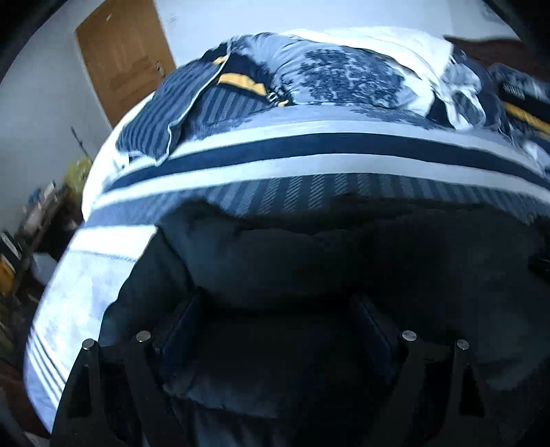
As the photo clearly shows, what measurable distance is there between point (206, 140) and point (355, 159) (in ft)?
1.34

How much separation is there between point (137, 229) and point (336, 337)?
1.211ft

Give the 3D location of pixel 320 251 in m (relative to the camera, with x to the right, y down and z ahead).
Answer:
(0.027, 0.008, 0.120)

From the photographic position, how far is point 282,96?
0.60 m

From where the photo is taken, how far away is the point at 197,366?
91 millimetres

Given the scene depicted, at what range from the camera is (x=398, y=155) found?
1.034 feet

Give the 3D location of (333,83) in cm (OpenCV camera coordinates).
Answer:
(17.6, -45.1, 48.4)

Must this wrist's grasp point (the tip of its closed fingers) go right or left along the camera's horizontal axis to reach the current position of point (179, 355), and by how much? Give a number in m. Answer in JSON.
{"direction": "left", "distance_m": 0.041}

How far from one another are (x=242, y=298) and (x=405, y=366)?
9.1 cm

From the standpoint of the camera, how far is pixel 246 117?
0.58 m

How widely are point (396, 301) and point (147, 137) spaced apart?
2.299ft

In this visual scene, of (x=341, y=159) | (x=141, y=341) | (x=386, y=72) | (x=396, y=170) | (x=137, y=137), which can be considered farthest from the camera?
(x=137, y=137)

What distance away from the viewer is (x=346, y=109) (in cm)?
50.4

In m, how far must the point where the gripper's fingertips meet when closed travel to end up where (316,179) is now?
0.22

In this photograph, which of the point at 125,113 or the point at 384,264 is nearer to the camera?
the point at 384,264

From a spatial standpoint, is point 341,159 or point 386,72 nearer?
point 341,159

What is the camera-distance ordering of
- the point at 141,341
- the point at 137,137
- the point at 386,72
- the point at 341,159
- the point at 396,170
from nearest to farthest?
1. the point at 141,341
2. the point at 396,170
3. the point at 341,159
4. the point at 386,72
5. the point at 137,137

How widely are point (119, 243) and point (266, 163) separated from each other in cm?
31.5

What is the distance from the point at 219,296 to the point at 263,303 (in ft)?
0.09

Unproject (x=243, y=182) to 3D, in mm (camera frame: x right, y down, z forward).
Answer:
(-51, -89, 340)

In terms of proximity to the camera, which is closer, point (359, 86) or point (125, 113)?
point (359, 86)

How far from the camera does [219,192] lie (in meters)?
0.34

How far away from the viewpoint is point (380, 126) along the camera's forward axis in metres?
0.40

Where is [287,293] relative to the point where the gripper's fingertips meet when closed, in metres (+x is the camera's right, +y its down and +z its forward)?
(0.008, -0.003, -0.017)

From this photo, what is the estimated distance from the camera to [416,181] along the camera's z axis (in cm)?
26.5

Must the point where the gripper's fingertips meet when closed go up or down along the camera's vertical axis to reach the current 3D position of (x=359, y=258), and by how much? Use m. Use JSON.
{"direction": "up", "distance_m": 0.022}

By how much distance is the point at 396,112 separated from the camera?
450 millimetres
